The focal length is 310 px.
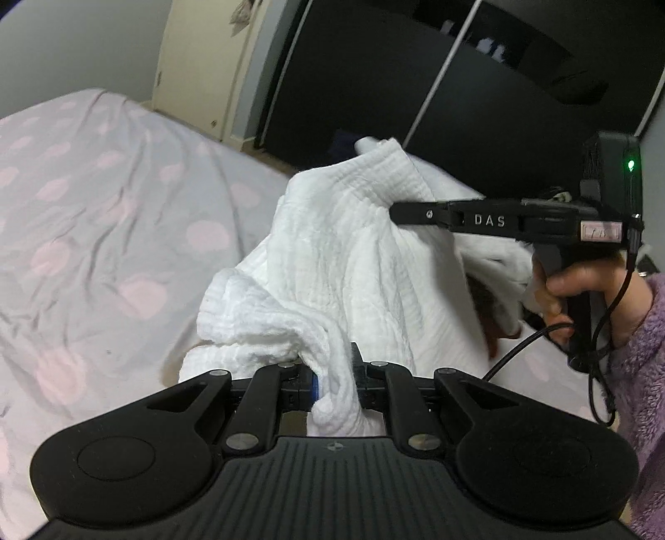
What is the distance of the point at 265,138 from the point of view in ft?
4.376

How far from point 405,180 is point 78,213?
0.437 metres

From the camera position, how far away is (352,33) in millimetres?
909

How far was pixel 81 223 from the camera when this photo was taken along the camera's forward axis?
12.14 inches

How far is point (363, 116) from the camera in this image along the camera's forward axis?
1097mm

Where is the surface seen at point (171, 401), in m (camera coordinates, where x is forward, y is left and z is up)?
(0.071, 0.047, -0.035)

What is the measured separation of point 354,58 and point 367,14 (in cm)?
20.0

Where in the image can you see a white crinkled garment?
(353,258)

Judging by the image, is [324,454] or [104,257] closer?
[324,454]

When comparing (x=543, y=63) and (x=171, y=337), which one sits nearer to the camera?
(x=171, y=337)

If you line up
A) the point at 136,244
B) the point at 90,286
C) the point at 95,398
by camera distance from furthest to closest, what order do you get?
1. the point at 136,244
2. the point at 90,286
3. the point at 95,398

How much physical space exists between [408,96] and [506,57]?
42.9cm

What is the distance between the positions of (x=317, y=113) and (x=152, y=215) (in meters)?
1.005

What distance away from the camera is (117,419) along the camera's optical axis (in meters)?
0.053

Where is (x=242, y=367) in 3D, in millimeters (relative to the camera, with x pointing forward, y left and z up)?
(113, 38, -37)

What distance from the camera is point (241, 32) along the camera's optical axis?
3.256 feet

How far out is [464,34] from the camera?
2.540 ft

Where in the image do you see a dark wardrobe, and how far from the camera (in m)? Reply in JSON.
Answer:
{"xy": [457, 83], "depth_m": 0.871}

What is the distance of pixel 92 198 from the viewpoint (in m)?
0.345
